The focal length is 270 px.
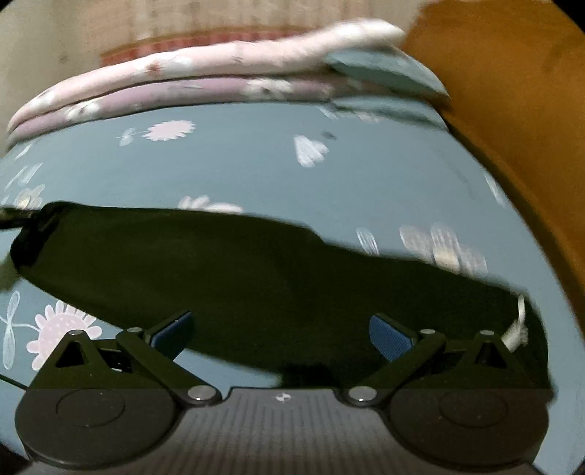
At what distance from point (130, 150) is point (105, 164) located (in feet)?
0.258

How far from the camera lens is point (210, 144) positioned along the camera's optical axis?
598 millimetres

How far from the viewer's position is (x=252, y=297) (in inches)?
12.81

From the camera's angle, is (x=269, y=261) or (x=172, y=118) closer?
(x=269, y=261)

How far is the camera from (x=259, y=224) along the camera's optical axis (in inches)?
16.03

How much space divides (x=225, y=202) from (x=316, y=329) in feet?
0.883

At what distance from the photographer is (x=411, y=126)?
0.777 m

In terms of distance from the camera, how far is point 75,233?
1.272ft

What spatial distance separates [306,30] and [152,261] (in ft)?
7.823

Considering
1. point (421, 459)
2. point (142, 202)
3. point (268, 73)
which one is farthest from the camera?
point (268, 73)

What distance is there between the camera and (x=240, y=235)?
0.393 metres

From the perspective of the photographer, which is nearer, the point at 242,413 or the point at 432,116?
the point at 242,413

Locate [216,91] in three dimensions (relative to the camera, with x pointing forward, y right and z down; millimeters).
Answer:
(799, -238, -558)

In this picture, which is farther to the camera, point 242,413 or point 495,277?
point 495,277

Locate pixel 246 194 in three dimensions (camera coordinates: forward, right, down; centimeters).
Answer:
(46.5, -6.9, -10.0)

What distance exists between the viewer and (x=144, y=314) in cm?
30.4

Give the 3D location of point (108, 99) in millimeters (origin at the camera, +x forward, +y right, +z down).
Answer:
(773, -703, -603)

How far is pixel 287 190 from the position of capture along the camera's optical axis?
0.478 metres

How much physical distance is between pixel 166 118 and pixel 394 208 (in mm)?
739

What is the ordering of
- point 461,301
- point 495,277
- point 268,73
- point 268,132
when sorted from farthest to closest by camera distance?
point 268,73, point 268,132, point 495,277, point 461,301

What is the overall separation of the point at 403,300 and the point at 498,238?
323mm

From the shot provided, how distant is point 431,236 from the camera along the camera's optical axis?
42.2 cm

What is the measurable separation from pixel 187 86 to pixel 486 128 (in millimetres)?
1010
